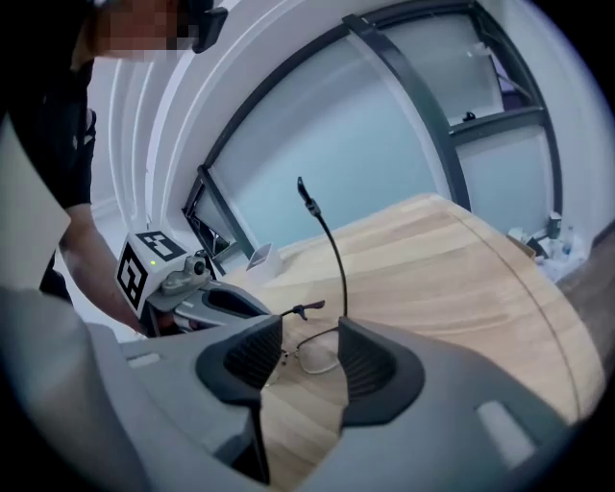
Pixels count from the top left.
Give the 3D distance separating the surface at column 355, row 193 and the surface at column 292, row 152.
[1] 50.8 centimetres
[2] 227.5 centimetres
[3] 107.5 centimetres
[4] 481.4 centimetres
[1]
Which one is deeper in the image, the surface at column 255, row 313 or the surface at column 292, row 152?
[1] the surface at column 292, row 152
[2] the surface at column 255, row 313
[1]
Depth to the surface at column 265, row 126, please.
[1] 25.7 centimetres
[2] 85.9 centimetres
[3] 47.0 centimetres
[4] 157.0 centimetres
[2]
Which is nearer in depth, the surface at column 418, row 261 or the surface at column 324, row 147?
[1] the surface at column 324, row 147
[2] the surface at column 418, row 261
[2]
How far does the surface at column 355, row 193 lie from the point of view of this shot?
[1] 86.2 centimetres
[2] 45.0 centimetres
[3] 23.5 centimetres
[1]
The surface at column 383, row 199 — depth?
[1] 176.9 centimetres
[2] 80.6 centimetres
[2]
